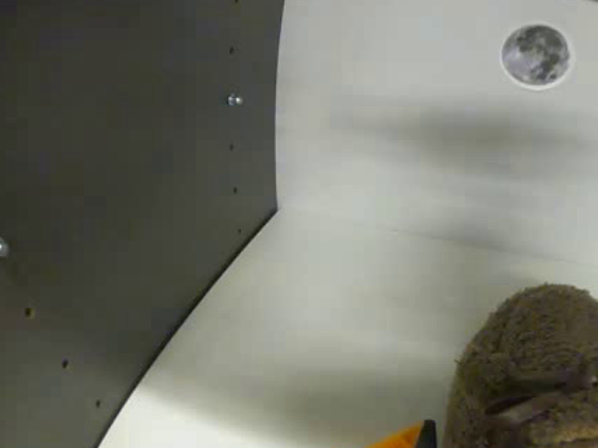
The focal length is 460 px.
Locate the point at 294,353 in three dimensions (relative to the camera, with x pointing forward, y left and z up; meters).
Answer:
(0.234, 0.006, -0.077)

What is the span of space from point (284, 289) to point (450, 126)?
0.156m

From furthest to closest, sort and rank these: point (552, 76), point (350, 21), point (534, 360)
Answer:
point (350, 21) > point (552, 76) > point (534, 360)

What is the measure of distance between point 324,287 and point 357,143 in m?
0.112

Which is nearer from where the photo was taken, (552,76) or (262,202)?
(552,76)

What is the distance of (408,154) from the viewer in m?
0.292

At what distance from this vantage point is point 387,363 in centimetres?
22.1

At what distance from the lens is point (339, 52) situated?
0.269m

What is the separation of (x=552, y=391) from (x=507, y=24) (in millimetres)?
219

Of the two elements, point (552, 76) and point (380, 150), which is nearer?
point (552, 76)

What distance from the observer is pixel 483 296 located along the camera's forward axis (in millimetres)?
260

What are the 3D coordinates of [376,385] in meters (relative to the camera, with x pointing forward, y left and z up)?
(0.209, -0.033, -0.091)

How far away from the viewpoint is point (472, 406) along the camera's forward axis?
0.391 ft

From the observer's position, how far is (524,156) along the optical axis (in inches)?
10.01

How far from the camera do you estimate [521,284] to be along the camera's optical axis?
26.7 cm

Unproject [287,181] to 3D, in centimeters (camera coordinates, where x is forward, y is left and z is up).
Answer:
(34.6, 1.0, 3.6)

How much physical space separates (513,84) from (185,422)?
0.899ft

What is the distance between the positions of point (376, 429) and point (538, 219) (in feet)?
0.649

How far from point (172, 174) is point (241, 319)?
101mm

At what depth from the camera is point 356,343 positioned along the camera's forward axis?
236mm

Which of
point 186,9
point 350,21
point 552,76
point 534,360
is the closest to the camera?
point 534,360

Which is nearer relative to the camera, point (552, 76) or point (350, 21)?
point (552, 76)

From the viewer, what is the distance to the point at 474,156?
10.67 inches
